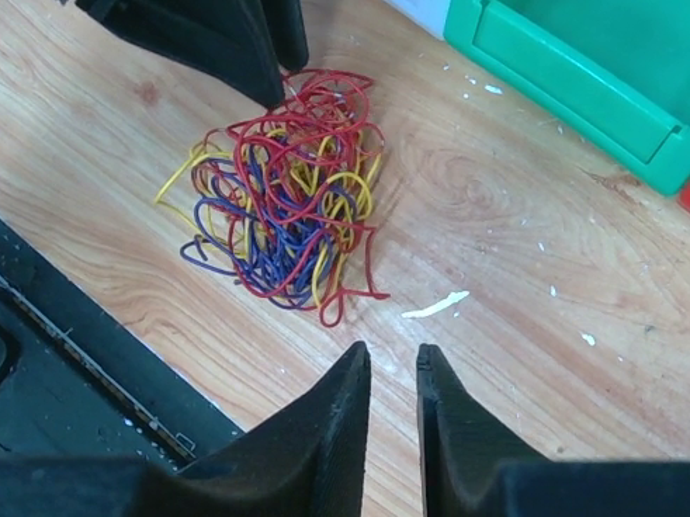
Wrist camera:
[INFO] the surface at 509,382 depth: 26.7 cm
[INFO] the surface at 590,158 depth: 26.4 cm
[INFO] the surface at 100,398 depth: 35.6 cm
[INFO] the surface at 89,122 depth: 37.8 cm
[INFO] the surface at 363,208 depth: 30.2 cm
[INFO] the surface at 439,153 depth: 29.2 cm
